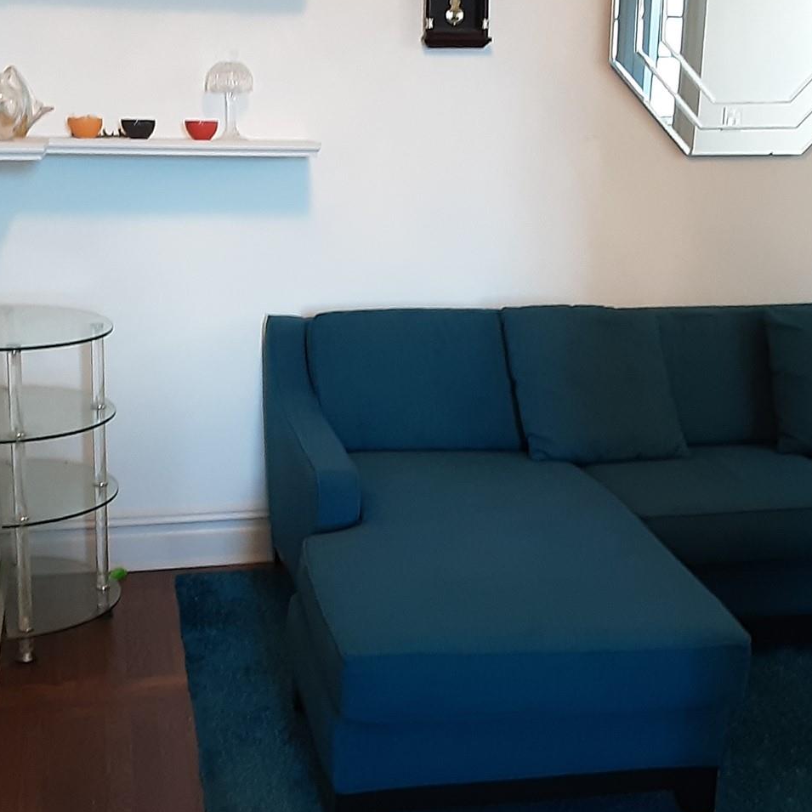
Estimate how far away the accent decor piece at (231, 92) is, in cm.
395.0
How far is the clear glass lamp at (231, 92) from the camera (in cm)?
395.0
